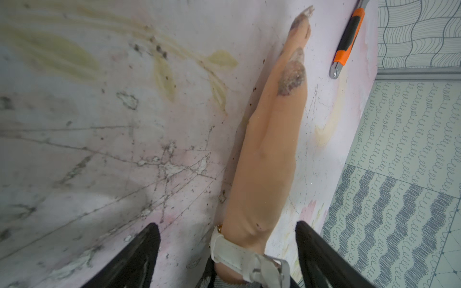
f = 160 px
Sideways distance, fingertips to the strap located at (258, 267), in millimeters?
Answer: right by 20 mm
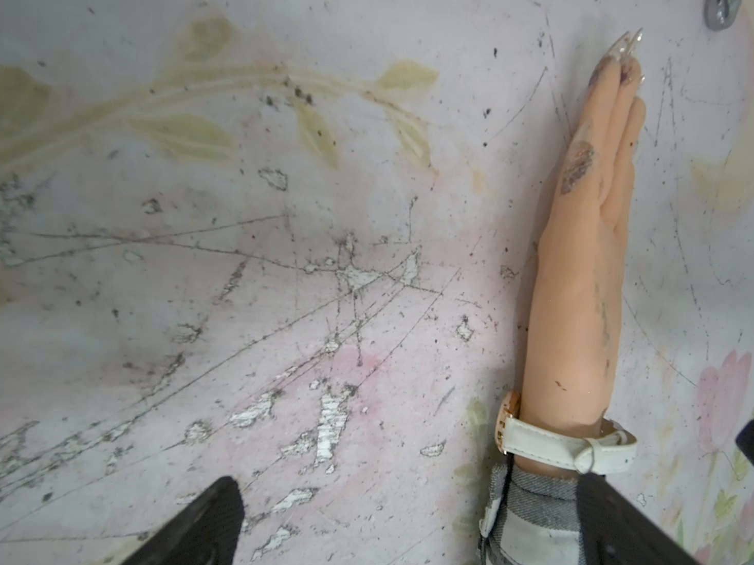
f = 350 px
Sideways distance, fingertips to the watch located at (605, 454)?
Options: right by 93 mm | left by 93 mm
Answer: right by 93 mm
